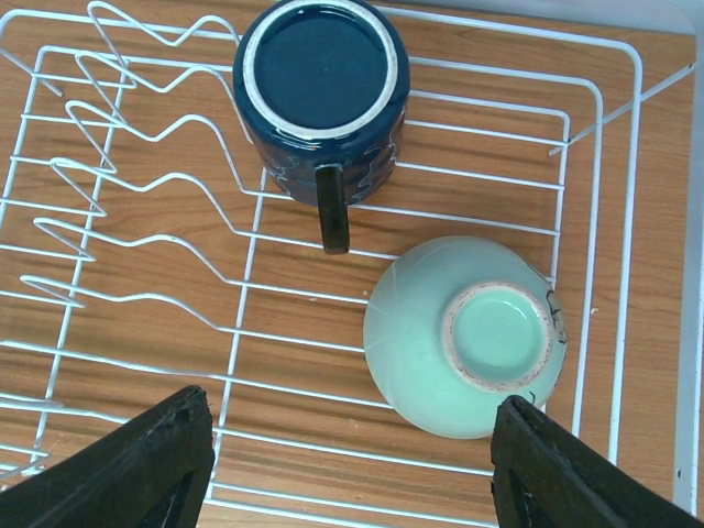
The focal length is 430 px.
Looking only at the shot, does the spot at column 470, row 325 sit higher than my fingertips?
Yes.
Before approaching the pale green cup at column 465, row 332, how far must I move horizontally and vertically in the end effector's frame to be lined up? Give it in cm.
5.2 right, then 5.2 down
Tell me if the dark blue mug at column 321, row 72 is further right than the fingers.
No.
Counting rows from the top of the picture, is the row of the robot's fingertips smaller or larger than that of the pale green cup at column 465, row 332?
Larger.
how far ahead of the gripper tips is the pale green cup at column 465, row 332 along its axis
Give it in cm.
9.8
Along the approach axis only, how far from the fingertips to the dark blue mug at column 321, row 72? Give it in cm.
14.4
